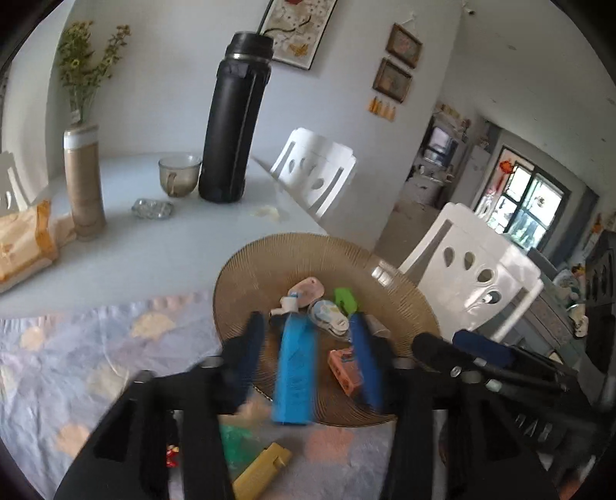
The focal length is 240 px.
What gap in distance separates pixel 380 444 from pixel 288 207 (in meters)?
0.525

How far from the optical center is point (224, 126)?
0.391 m

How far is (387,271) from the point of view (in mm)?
328

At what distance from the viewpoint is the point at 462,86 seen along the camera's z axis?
8.586 feet

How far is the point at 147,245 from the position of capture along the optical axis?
32.8 cm

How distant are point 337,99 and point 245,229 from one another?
853 millimetres

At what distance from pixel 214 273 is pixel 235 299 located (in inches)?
4.16

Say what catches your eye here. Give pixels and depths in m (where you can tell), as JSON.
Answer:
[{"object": "yellow block", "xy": [261, 472]}, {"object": "green toy", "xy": [346, 299], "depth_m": 0.322}, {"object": "round amber ribbed plate", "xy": [269, 258], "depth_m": 0.309}, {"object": "tissue pack", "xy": [24, 241]}, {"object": "pink oval case", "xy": [308, 289], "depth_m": 0.326}, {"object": "orange box", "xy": [344, 367], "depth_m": 0.224}]

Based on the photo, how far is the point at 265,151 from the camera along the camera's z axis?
3.071 feet

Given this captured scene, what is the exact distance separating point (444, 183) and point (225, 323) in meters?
4.930

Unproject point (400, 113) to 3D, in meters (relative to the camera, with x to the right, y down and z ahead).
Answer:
(0.545, -0.825, 1.098)

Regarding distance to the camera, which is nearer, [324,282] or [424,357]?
[424,357]

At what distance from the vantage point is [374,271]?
1.096ft

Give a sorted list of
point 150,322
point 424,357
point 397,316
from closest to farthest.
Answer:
1. point 424,357
2. point 150,322
3. point 397,316

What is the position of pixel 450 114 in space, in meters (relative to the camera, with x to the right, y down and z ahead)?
(2.506, -2.479, 2.965)

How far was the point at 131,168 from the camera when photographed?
0.549 metres

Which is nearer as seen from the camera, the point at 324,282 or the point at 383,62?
the point at 324,282

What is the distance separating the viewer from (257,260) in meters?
0.292
